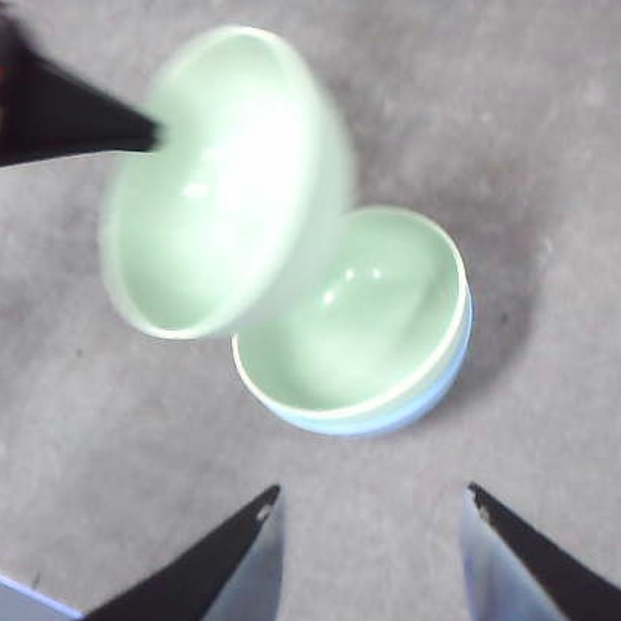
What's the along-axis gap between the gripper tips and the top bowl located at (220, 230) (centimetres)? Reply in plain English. In the pointing direction, the distance still to close between the jaws and the top bowl located at (220, 230) is 24 cm.
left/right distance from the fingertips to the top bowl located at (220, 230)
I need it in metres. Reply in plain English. The lateral move that lines the hand up with the top bowl located at (220, 230) is 0.08 m to the left.
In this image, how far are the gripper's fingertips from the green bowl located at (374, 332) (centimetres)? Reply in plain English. Measured at the fingertips, my distance to the green bowl located at (374, 332) is 31 cm.
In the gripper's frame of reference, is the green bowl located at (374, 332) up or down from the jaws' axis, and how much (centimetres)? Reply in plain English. The gripper's vertical error to the green bowl located at (374, 332), expressed in its own frame, is 7 cm down.
